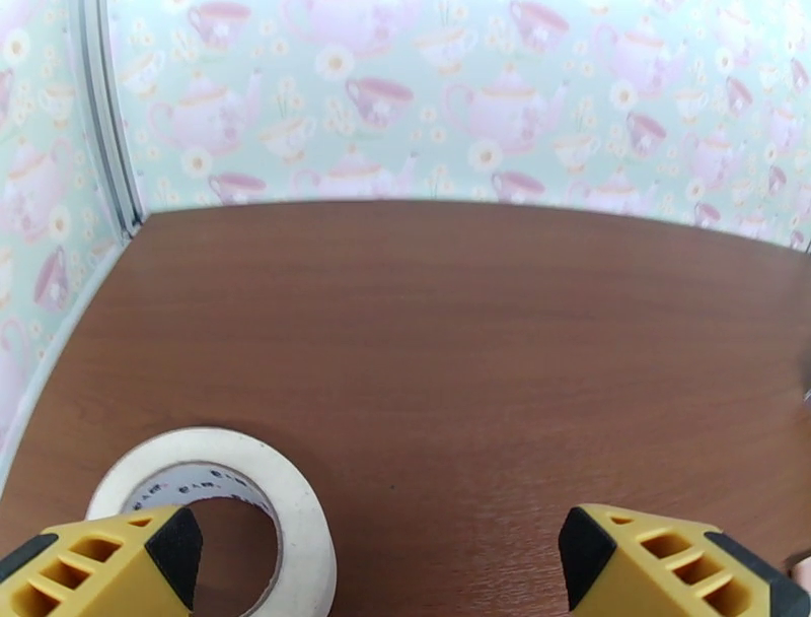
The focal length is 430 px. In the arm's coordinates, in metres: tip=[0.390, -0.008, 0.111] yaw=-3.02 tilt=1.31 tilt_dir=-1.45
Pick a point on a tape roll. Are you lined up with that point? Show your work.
Tape roll: pixel (293, 502)
Spot straight below the gripper: (389, 599)
Gap right in the image ~ -0.039 m
Gap up in the image ~ 0.033 m
Image right, in the arm's axes = (cos(yaw), sin(yaw)) = (cos(-3.02), sin(-3.02)) = (-0.993, -0.121)
Image up, in the arm's axes = (-sin(yaw), cos(yaw)) = (0.121, -0.993)
Move = gap right * image right + gap up * image up = -0.039 * (-0.993, -0.121) + 0.033 * (0.121, -0.993) = (0.043, -0.028) m
Goal = tip + move = (0.390, -0.008) + (0.043, -0.028) = (0.433, -0.036) m
Length of the move = sqrt(0.043**2 + (-0.028)**2) = 0.051 m
Lined up (within 0.02 m)? 0.051 >= 0.02, so no
